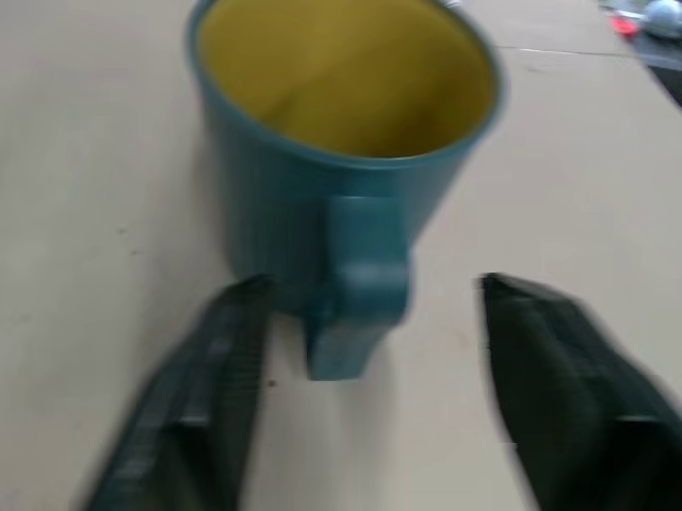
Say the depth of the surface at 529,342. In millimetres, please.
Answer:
Looks like 72 millimetres.
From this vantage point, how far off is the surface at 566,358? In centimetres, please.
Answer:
Its depth is about 6.5 centimetres.
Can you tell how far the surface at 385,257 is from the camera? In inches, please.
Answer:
Around 3.6 inches.
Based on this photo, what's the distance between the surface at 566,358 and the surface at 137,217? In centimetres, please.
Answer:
I get 15.5 centimetres.
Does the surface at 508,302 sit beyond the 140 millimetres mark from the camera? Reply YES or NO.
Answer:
NO
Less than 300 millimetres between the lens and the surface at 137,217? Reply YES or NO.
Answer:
YES
